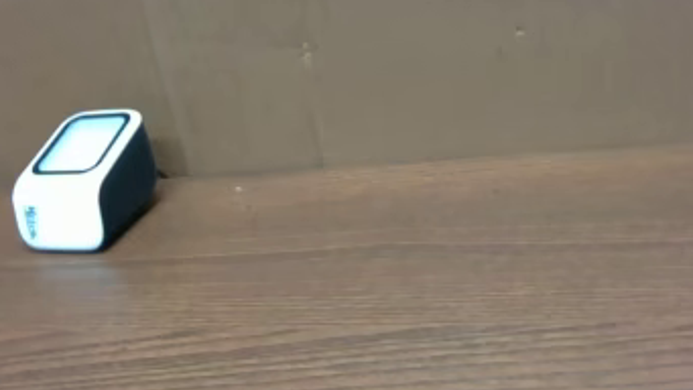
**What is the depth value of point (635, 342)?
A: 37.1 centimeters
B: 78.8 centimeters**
A

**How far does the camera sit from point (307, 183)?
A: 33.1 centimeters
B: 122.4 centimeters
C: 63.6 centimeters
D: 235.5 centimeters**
C

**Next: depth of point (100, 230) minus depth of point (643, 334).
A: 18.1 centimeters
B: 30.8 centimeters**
A

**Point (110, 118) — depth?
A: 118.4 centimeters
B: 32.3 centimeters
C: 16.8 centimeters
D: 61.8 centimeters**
D

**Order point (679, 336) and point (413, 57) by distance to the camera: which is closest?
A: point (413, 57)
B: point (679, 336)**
B

